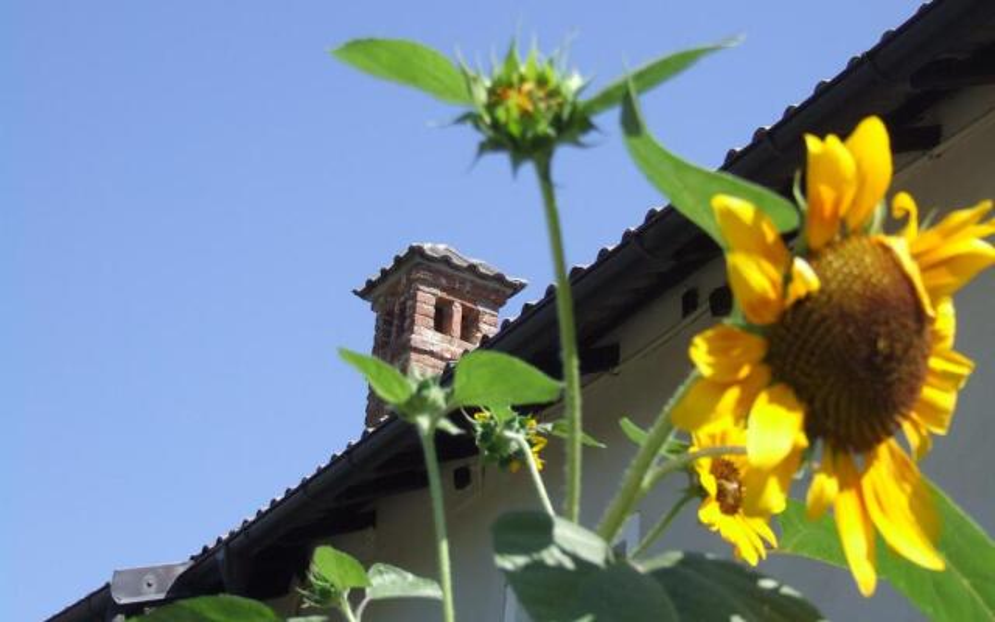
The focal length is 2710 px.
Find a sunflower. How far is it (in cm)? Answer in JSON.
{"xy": [841, 345], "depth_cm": 122.7}
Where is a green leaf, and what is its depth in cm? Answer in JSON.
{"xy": [695, 179], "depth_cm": 119.6}
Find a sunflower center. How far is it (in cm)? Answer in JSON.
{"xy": [854, 345], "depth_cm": 123.4}
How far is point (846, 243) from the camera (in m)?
1.235
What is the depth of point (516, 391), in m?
1.267
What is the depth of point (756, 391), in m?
1.224
